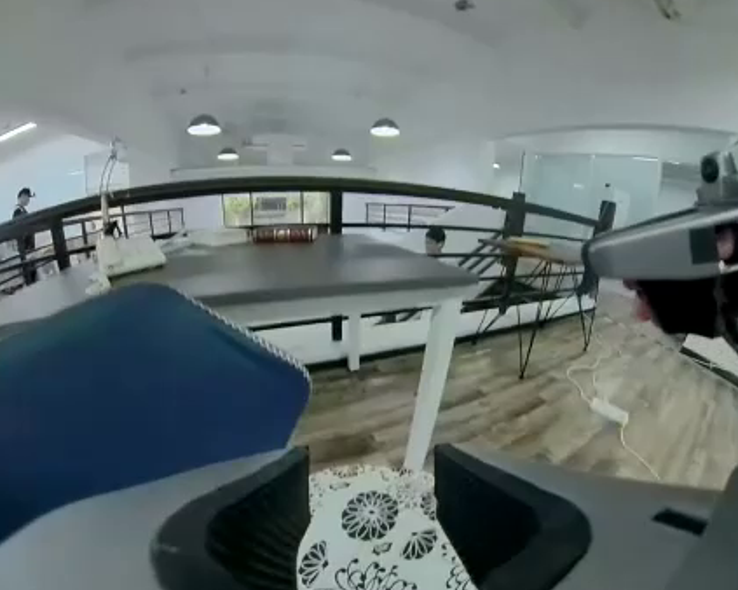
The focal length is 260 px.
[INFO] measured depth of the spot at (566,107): 254.4 centimeters.
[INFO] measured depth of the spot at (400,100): 521.5 centimeters.
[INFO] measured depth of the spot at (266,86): 443.1 centimeters.
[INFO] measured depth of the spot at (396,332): 174.1 centimeters.
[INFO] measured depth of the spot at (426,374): 69.4 centimeters.
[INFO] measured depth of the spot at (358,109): 566.4 centimeters.
